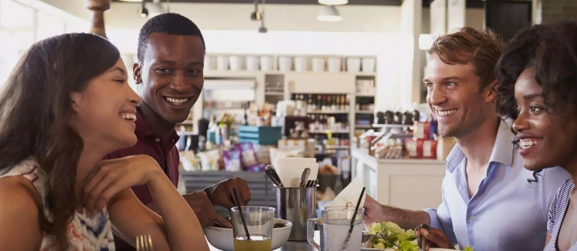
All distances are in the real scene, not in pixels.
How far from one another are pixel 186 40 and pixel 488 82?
1.06m

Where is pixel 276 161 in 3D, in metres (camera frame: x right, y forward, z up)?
(-0.04, 2.08, -0.11)

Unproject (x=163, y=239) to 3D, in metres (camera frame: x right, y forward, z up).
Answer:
(-0.33, 1.73, -0.30)

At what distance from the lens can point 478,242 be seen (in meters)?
2.06

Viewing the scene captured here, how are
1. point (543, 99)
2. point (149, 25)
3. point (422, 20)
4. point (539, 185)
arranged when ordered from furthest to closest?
point (422, 20)
point (149, 25)
point (539, 185)
point (543, 99)

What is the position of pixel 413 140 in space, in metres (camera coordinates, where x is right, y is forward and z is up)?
(1.15, 5.88, -0.14)

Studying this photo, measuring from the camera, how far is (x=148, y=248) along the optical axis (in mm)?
1348

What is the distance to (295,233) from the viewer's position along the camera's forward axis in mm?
2068

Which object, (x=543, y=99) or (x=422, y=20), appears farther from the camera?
(x=422, y=20)

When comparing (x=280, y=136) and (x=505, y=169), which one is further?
(x=280, y=136)

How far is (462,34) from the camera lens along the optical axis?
88.2 inches

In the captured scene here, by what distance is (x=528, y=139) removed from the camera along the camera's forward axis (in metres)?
1.47

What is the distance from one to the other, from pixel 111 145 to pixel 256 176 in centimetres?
393

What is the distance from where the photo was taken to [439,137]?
5960 mm

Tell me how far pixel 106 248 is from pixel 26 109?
0.41m

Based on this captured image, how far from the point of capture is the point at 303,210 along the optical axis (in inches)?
81.3

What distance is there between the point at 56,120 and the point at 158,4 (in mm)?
9567

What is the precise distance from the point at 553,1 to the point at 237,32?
22.1 ft

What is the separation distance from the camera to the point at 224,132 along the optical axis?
6.71m

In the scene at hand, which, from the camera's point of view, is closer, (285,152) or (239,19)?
(285,152)

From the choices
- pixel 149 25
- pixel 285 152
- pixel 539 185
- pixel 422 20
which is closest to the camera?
pixel 539 185

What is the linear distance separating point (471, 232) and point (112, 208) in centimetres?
114

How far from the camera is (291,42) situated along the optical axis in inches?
508
